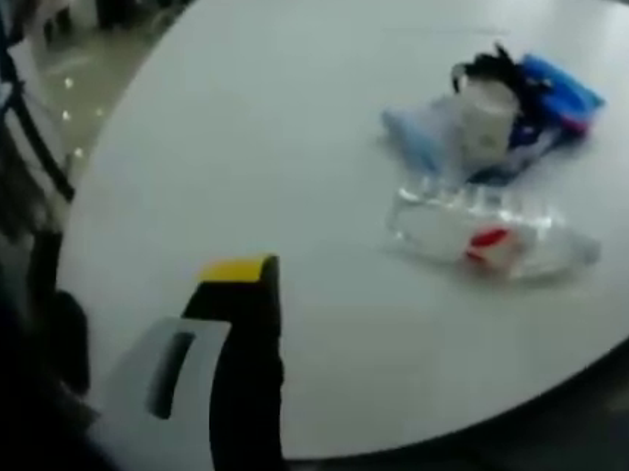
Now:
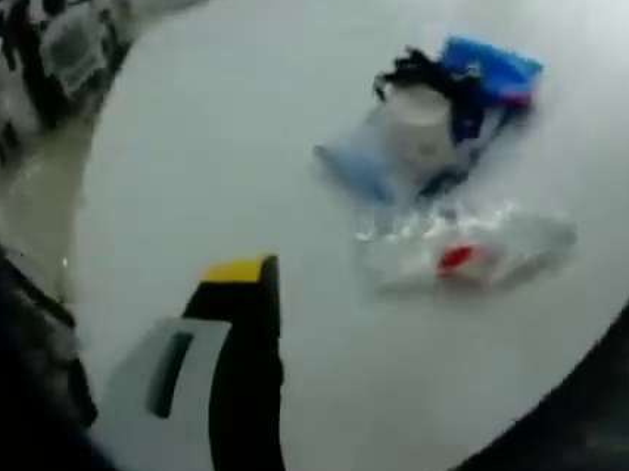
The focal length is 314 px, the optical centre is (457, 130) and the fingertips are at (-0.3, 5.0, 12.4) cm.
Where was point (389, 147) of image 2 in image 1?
[449, 136]
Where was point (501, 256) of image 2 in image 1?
[529, 251]
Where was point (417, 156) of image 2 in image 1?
[476, 145]
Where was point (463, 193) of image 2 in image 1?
[509, 188]
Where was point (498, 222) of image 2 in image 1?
[536, 222]
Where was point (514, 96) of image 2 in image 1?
[573, 122]
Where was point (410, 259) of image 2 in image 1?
[447, 230]
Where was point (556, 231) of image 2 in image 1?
[583, 246]
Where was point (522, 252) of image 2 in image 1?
[546, 260]
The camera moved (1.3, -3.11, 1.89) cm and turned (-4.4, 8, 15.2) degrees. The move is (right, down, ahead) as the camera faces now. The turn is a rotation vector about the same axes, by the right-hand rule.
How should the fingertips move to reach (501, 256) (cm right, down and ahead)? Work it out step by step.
Match in image 1: (529, 251)
Lens distortion: small
Without the rotation = (529, 251) rotated by (4.4, -8, -15.2) degrees = (508, 205)
Shift in y = 205 − 256 = -51 px
Pixels from centre = 205 − 130 = 75 px
Depth = (focal length × move down − pixels from centre × move ahead) / shift = (314 × (-3.11) − 75 × 1.89) / (-51) = (-976.54 − 141.75) / (-51) = -1118.29 / (-51) = 21.9 cm
Right of the camera ≈ 3.3 cm
Down from the camera ≈ 9.4 cm
From the fingertips = (right, down, depth) − fingertips = (3.3, 9.4, 21.9) − (-0.3, 5.0, 12.4) = (3.6, 4.4, 9.5) cm
Is that point where the fingertips would close? no
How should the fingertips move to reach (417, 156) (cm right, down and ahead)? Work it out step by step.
Match in image 1: (476, 145)
Lens distortion: small
Without the rotation = (476, 145) rotated by (4.4, -8, -15.2) degrees = (433, 121)
Shift in y = 121 − 156 = -35 px
Pixels from centre = 121 − 130 = -9 px
Depth = (focal length × move down − pixels from centre × move ahead) / shift = (314 × (-3.11) − (-9) × 1.89) / (-35) = (-976.54 − (-17.01)) / (-35) = -959.53 / (-35) = 27.4 cm
Right of the camera = (x − centre x) × depth / focal length = (417 − 457) × 27.4 / 314 = -3.5 cm
Down from the camera = (y − centre y) × depth / focal length = (156 − 130) × 27.4 / 314 = 2.3 cm
From the fingertips = (right, down, depth) − fingertips = (-3.5, 2.3, 27.4) − (-0.3, 5.0, 12.4) = (-3.2, -2.7, 15.0) cm
Is that point where the fingertips would close? no
